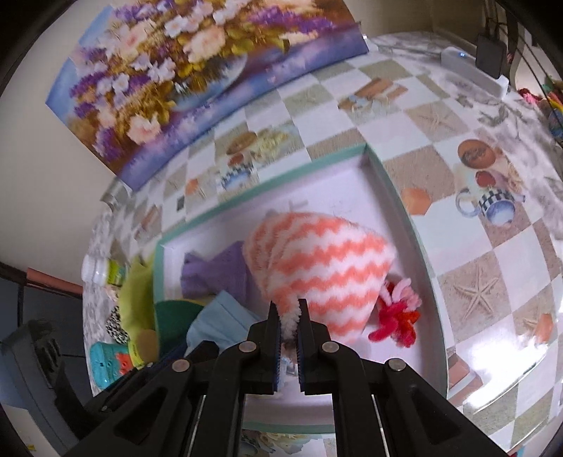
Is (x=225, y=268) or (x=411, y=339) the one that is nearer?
(x=411, y=339)

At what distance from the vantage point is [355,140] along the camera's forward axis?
0.688 ft

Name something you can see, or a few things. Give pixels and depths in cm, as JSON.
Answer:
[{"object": "red-pink pipe-cleaner twist", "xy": [398, 313], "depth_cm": 13.3}, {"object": "fluffy orange-and-white zigzag cloth", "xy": [324, 260], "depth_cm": 12.2}]

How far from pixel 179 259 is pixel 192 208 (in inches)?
3.07

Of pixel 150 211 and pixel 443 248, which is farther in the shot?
pixel 150 211

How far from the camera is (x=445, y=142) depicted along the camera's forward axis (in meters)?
0.162

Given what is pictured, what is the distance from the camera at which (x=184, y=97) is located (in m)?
0.286

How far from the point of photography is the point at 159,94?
268 millimetres

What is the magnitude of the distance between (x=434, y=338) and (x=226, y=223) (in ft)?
0.793

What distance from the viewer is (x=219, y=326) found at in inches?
6.65

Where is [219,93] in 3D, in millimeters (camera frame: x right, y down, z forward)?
(-115, -269, 294)

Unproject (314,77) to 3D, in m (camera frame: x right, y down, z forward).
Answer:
(0.047, -0.275, 0.267)

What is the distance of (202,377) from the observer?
0.065 meters

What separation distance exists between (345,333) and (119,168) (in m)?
0.541

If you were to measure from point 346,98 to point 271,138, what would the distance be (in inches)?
4.61

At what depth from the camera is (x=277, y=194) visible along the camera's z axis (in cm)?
22.2

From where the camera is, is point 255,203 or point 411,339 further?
point 255,203

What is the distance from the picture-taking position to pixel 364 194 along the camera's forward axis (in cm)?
18.8
